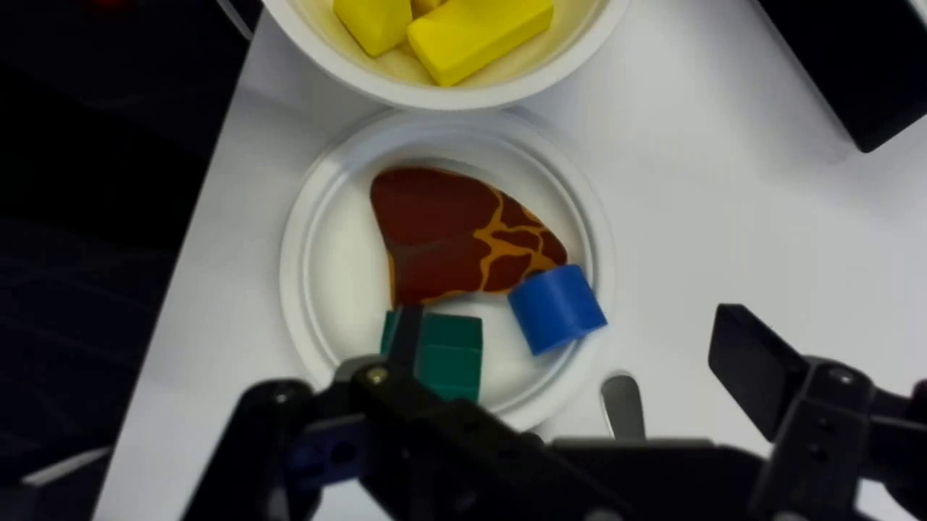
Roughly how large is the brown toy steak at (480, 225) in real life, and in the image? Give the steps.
Actual size ≈ 6.9 cm
Opposite edges: (384, 239), (536, 218)
Size in pixels = √((536 − 384)² + (239 − 218)²) = 153 px
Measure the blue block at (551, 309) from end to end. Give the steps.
Actual size ≈ 3.4 cm
Opposite edges: (519, 324), (592, 291)
Size in pixels = √((592 − 519)² + (324 − 291)²) = 80 px
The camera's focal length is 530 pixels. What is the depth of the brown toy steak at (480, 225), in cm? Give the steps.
Depth = focal length × actual size / size in pixels = 530 × 6.9 / 153 = 23.9 cm
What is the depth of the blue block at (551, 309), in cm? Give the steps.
Depth = focal length × actual size / size in pixels = 530 × 3.4 / 80 = 22.5 cm
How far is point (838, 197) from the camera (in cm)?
26.1
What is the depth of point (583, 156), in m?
0.255
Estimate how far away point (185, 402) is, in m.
0.237
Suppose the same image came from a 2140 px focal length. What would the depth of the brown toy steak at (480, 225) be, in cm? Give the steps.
Depth = focal length × actual size / size in pixels = 2140 × 6.9 / 153 = 96.5 cm
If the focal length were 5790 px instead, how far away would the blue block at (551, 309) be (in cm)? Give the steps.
Depth = focal length × actual size / size in pixels = 5790 × 3.4 / 80 = 246.1 cm
